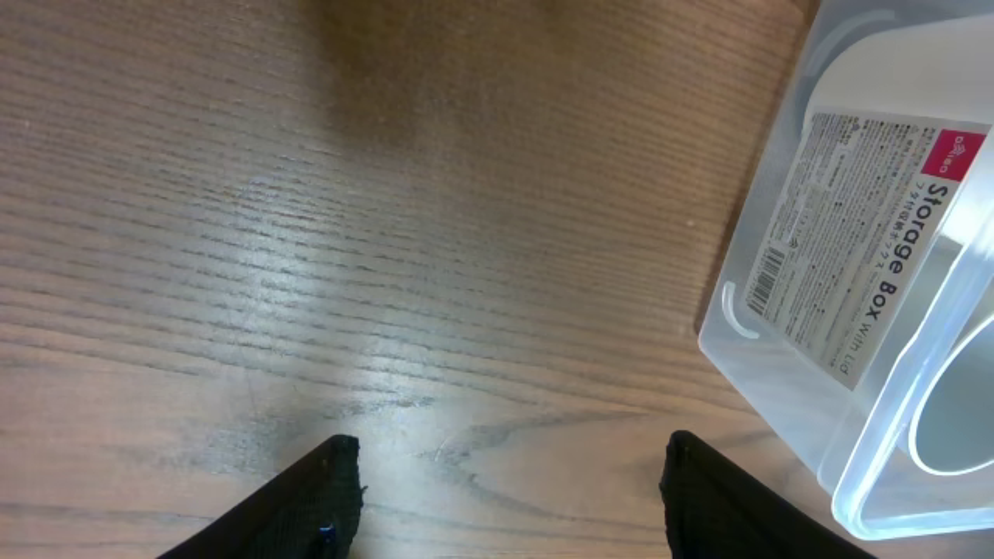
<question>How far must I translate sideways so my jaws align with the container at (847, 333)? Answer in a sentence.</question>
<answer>That's 0.098 m right.</answer>
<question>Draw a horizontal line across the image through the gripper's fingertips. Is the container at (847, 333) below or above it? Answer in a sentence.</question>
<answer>The container at (847, 333) appears above the gripper's fingertips in the image.</answer>
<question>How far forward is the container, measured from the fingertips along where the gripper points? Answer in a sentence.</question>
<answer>That'd be 0.052 m.</answer>
